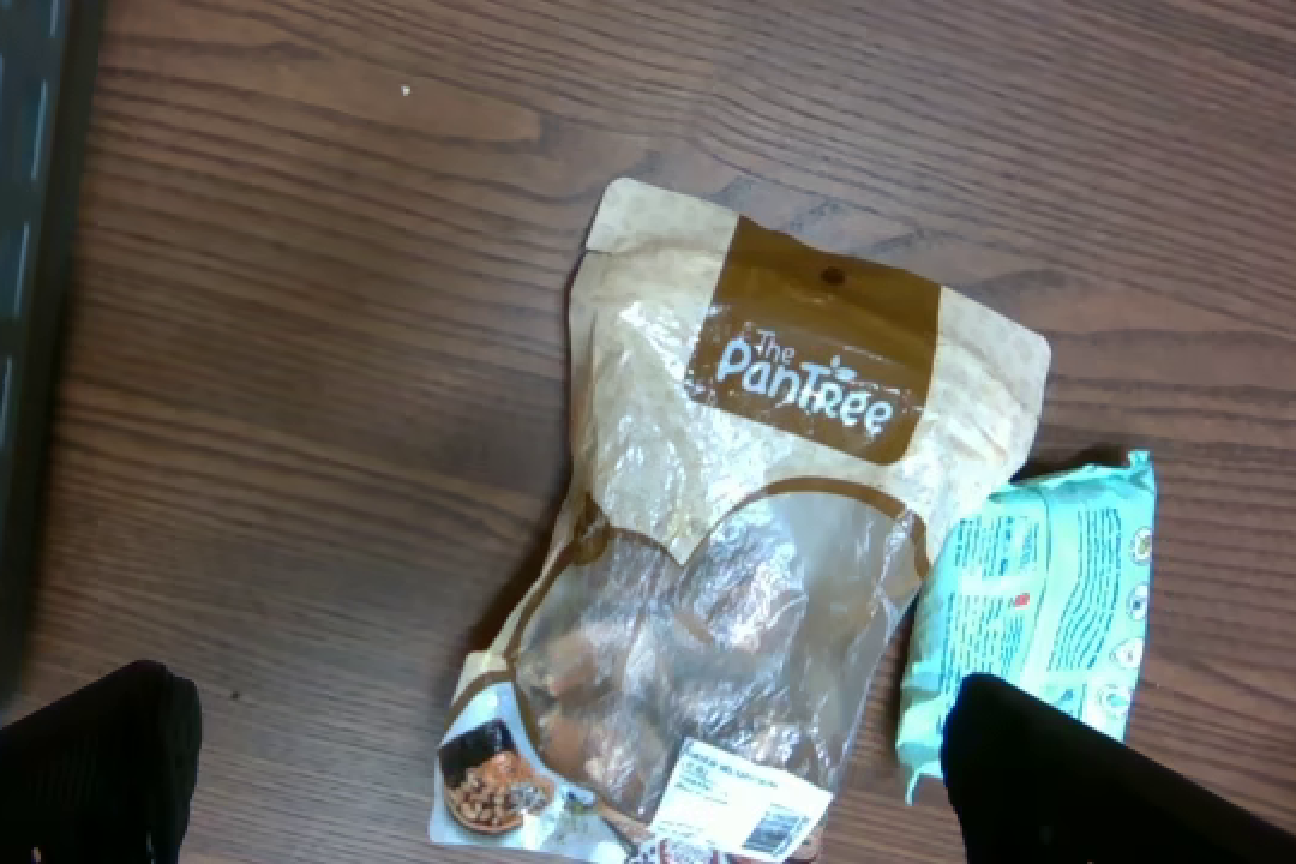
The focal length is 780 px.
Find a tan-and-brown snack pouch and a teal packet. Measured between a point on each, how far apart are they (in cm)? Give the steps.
Tan-and-brown snack pouch: pixel (807, 394), depth ≈ 23.3 cm
Teal packet: pixel (1035, 589), depth ≈ 25.4 cm
Gap in the image plane ≈ 10.3 cm
Depth gap = 25.4 − 23.3 = 2.1 cm
Straight-line distance = √(gap in the image plane² + depth gap²) = √(10.3² + 2.1²) = 10.5 cm
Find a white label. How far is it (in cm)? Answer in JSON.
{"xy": [742, 807], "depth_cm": 24.8}
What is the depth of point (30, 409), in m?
0.228
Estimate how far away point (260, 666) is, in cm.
27.3
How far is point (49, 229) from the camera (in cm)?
21.7
